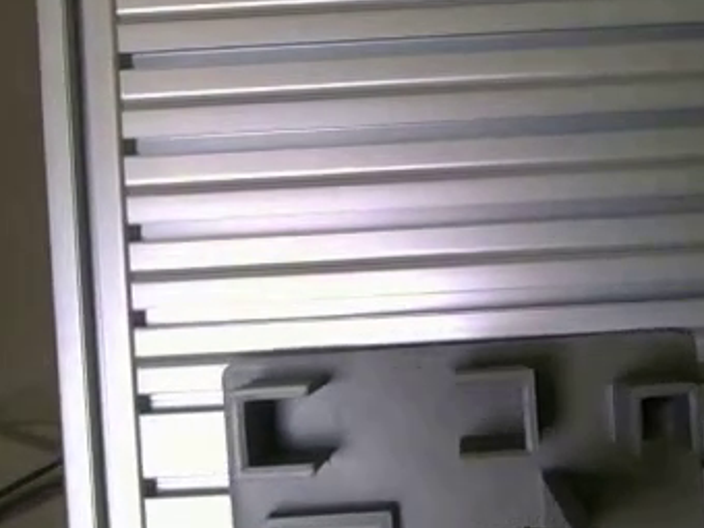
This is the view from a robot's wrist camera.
Calculate the distance from pixel 274,102 to the grey fixture tray at pixel 435,487. I need it in centimetres. Roughly is fine.
Estimated: 19cm.

At what distance from the camera does the grey fixture tray at pixel 435,487 appear (centimetres)? Roughly is fine.
Roughly 37cm from the viewpoint.

How much distance separates the camera from pixel 694,433 (centimetres)? Roughly is fine.
Approximately 32cm.

Where along the depth axis is pixel 274,102, counting from the camera (centimetres)? Roughly is fine.
The camera is 39cm from pixel 274,102.

How far away from the viewer does pixel 429,481 sit (centimetres)? Roughly is fine.
Roughly 37cm.

